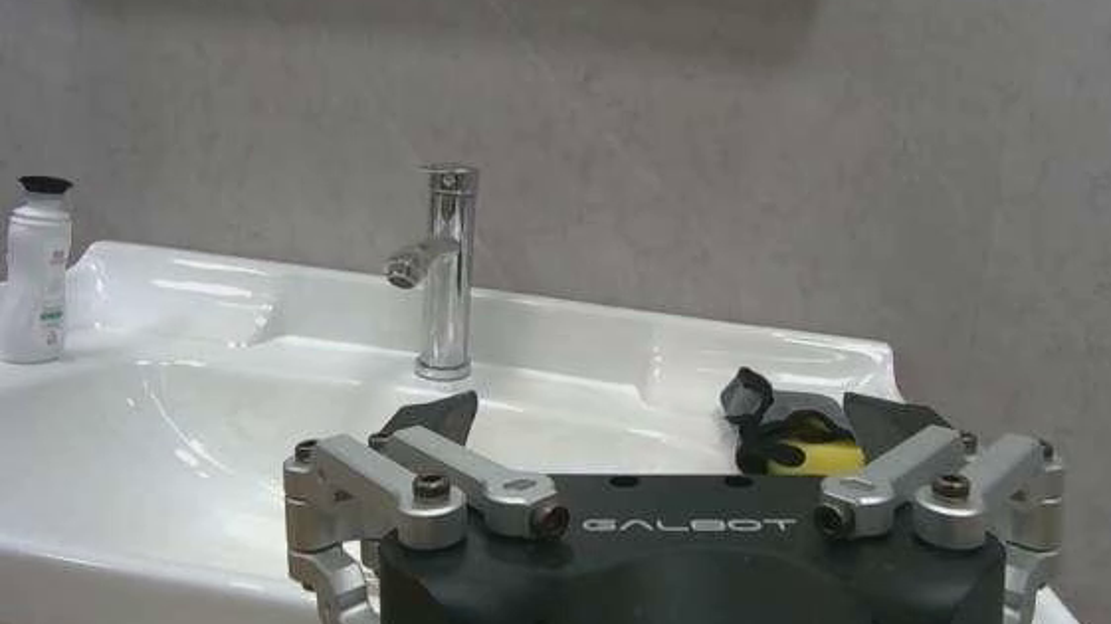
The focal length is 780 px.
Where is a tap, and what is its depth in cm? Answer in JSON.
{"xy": [432, 264], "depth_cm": 62.6}
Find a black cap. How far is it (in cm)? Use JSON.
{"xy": [36, 185], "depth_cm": 60.6}
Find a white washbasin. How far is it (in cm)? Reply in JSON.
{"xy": [143, 446], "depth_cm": 62.3}
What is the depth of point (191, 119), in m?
0.795
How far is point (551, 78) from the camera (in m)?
0.749
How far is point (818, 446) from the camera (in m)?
0.521
